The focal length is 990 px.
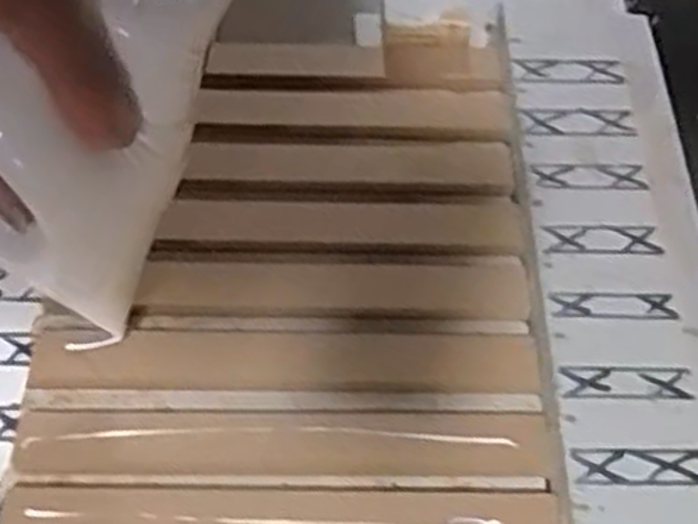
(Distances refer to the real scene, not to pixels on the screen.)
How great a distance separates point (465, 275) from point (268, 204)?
8.4 cm

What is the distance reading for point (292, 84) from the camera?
439 millimetres

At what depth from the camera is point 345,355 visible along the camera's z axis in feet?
1.184

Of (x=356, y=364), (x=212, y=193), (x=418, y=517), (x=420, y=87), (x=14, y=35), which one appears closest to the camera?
(x=14, y=35)

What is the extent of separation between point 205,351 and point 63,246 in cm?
8.0

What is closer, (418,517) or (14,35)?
(14,35)

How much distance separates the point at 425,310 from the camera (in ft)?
1.229

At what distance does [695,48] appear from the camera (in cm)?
52.4

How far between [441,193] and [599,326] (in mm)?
91

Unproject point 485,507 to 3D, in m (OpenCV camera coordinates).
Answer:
(0.045, 0.082, 0.325)

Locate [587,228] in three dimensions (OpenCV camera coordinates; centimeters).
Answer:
(9.1, -1.2, 38.0)

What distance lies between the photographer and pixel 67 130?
27.3cm

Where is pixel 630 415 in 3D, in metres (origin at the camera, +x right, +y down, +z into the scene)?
(0.095, 0.052, 0.333)

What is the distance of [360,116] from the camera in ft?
1.426

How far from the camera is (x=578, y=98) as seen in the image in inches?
16.59

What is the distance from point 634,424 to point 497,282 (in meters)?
0.079

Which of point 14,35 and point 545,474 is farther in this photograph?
point 545,474

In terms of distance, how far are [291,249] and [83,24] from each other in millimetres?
146

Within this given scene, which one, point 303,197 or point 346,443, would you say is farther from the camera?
point 303,197

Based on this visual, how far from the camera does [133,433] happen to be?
33.3 cm

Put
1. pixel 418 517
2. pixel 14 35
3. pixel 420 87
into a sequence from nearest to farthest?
pixel 14 35, pixel 418 517, pixel 420 87

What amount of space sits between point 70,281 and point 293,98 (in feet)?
0.528

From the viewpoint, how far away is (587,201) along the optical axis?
38.9 cm
